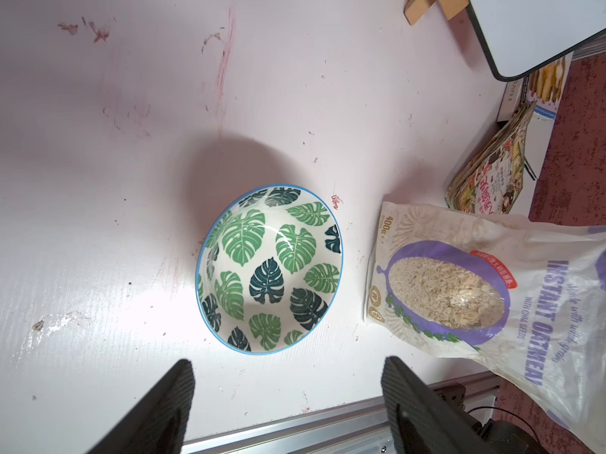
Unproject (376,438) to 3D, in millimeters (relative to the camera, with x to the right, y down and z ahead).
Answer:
(106, 292, 384)

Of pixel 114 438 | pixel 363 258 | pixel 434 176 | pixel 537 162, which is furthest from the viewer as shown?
pixel 537 162

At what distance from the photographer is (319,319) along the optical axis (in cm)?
21.7

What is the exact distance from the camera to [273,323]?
213 mm

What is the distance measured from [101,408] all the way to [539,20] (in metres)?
0.534

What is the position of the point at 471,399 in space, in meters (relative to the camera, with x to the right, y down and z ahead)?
(0.352, 0.340, 0.560)

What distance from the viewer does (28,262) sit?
0.489ft

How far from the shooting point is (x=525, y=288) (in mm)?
216

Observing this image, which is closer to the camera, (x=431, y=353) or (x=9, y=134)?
(x=9, y=134)

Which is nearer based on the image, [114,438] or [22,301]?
[114,438]

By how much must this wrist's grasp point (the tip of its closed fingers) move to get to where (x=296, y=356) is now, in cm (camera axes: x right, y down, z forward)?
(-0.2, 8.3, 18.6)

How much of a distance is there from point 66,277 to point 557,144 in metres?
0.930

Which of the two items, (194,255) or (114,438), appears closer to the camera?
(114,438)

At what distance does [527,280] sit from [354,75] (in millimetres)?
236

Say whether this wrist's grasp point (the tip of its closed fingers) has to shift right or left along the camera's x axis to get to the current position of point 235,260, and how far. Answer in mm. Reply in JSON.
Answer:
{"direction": "left", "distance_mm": 53}

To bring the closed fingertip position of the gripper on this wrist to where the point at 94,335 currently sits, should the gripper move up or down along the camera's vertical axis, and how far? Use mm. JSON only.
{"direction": "down", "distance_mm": 22}

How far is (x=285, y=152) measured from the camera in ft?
0.787

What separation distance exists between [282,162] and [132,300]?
0.533ft

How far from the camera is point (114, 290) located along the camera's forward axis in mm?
177

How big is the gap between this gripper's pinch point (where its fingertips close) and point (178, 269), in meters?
0.141

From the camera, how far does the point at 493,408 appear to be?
0.646m

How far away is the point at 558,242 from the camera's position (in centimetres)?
21.1

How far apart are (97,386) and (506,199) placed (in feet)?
2.165

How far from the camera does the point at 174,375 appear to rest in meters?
0.081

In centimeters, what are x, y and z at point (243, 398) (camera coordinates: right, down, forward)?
(-6.0, 15.9, 25.0)

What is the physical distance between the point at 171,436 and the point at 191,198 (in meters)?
0.154

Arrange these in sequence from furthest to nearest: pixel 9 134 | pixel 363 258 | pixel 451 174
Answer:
pixel 451 174 > pixel 363 258 > pixel 9 134
